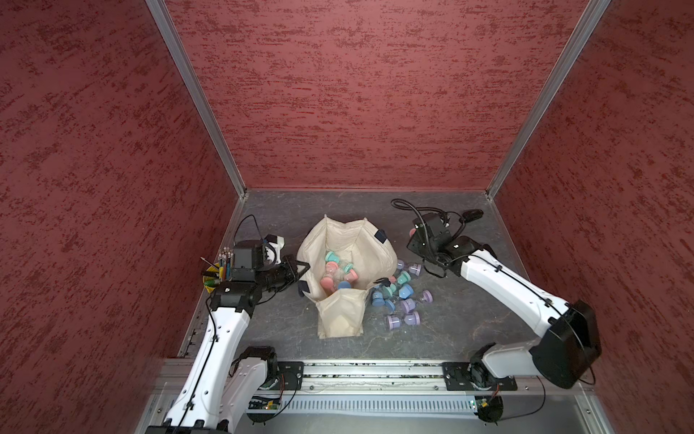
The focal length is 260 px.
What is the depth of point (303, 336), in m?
0.829
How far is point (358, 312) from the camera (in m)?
0.749
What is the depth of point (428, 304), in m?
0.893
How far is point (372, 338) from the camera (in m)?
0.825
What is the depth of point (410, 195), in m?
1.223
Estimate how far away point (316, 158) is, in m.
1.127
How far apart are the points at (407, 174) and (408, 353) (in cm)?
72.3
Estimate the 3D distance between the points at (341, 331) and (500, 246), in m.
0.706
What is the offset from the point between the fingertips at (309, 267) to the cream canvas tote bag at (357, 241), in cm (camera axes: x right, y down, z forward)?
14.1, -5.2, 20.6
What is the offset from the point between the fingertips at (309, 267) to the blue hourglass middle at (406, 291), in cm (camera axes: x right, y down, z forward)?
30.8, 11.0, 13.5
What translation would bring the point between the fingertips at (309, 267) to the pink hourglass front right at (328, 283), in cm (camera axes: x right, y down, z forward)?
4.4, 7.6, 11.2
